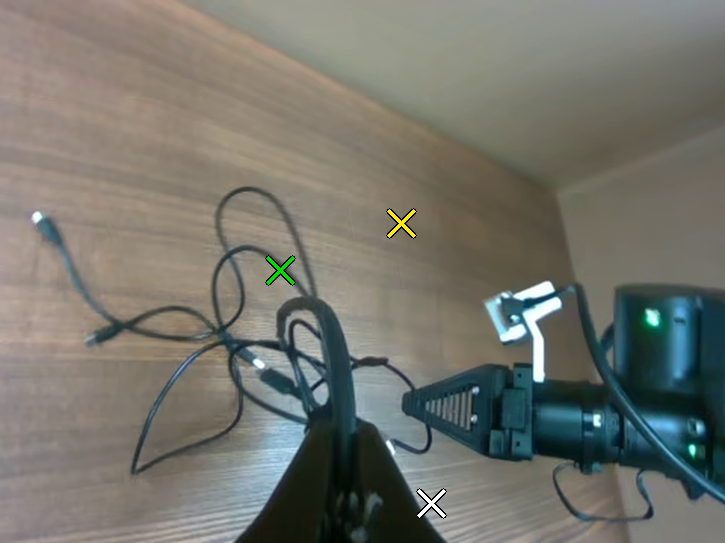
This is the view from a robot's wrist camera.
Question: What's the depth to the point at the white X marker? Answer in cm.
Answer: I'd estimate 56.9 cm.

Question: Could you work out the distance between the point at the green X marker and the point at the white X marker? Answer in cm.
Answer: 32.3 cm

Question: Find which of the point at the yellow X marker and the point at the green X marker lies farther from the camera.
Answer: The point at the yellow X marker is the farther one.

